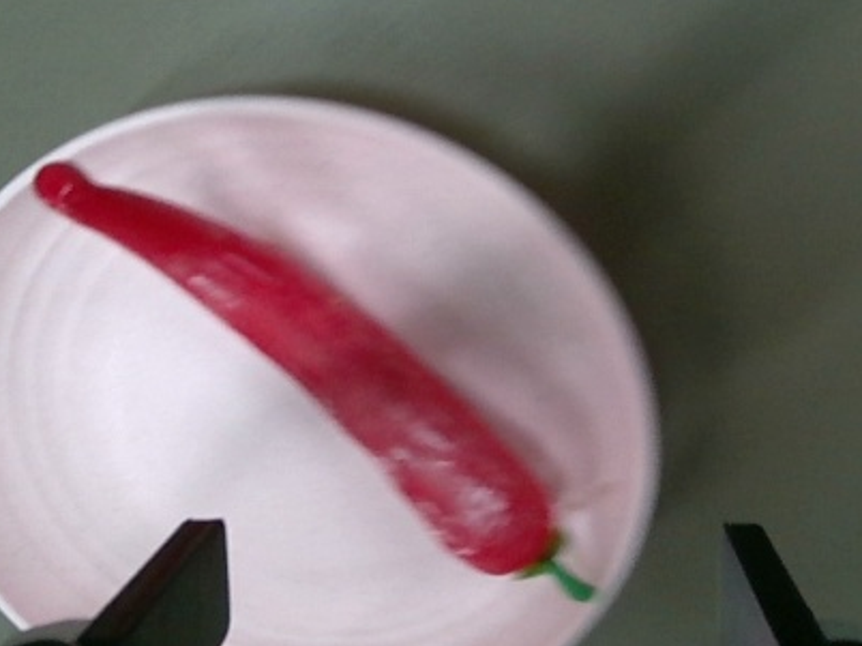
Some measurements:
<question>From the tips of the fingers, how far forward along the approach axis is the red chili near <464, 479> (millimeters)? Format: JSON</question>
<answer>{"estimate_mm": 55}</answer>
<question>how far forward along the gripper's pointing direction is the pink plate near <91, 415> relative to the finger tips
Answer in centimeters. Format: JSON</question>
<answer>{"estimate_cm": 7.7}</answer>
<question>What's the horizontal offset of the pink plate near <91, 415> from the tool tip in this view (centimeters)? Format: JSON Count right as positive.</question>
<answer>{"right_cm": -11.8}</answer>
